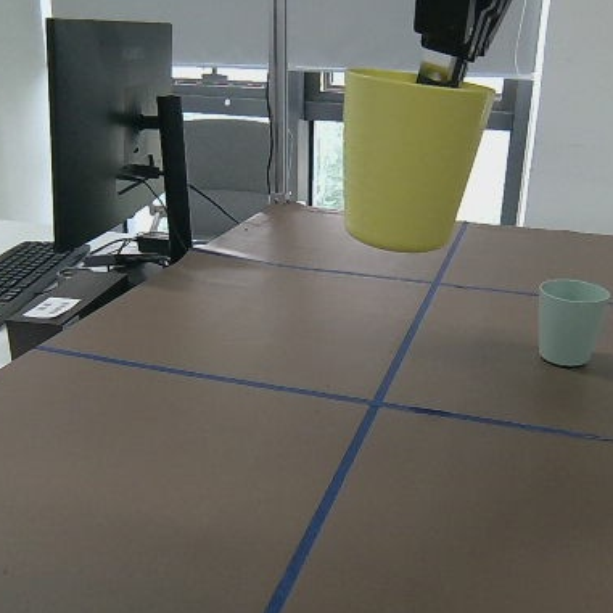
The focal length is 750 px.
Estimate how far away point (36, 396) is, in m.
0.74
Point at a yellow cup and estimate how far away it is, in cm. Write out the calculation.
Location: (411, 132)
Edge pixels: (391, 250), (420, 85)
Apparent span = √((420 - 391)² + (250 - 85)²) = 168 px
True span ≈ 8.3 cm
Distance from the camera = focal length × true span / apparent span = 750 × 8.3 / 168 = 37.1 cm
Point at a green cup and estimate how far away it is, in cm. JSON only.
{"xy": [571, 304], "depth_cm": 82.0}
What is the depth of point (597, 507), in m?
0.60
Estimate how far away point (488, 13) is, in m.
0.38
